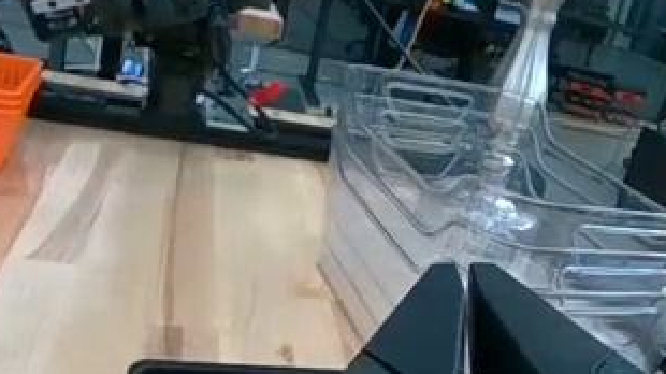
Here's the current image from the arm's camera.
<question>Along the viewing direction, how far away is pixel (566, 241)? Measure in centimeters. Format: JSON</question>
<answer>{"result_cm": 32.2}</answer>
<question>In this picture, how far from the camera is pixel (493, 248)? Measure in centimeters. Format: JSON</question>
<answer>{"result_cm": 32.3}</answer>
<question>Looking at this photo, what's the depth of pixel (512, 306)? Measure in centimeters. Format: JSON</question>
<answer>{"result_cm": 8.7}</answer>
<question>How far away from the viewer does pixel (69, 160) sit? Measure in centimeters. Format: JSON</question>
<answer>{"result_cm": 64.1}</answer>
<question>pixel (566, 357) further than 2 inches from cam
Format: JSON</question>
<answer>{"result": true}</answer>
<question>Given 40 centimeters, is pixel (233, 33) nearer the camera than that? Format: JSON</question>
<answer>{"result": false}</answer>
